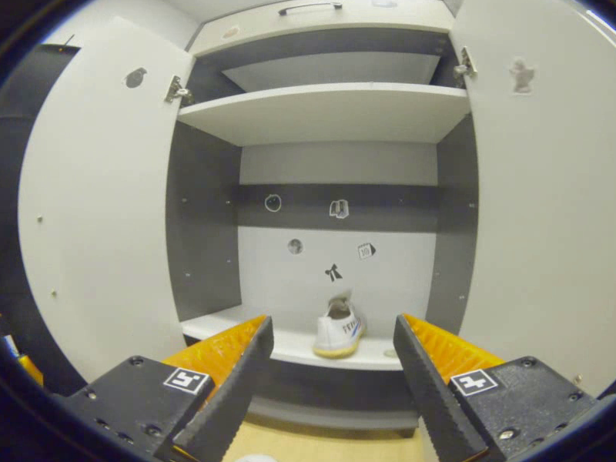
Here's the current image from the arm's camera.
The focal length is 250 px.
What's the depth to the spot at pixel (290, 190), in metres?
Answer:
0.595 metres, roughly.
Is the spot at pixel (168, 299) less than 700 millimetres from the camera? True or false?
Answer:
True
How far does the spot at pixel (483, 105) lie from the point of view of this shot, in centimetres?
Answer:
19.8 centimetres.
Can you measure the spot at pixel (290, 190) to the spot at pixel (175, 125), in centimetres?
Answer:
Close to 32.4 centimetres.
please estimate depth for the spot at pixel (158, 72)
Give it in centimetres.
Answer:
About 27.2 centimetres.
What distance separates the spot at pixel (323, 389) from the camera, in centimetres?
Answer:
Roughly 44.2 centimetres.
